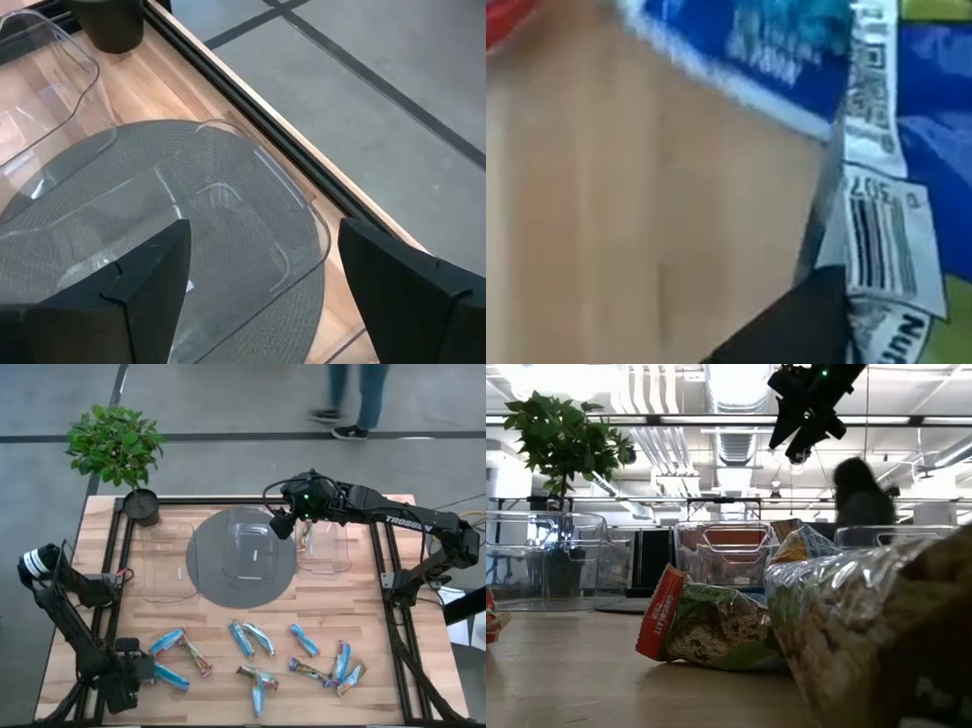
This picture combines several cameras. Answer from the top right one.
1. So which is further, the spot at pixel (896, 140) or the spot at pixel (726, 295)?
the spot at pixel (726, 295)
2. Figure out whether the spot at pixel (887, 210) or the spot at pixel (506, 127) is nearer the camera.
the spot at pixel (887, 210)
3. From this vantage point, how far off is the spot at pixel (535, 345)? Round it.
0.12 m
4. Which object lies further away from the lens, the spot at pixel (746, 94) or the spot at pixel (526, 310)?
the spot at pixel (526, 310)
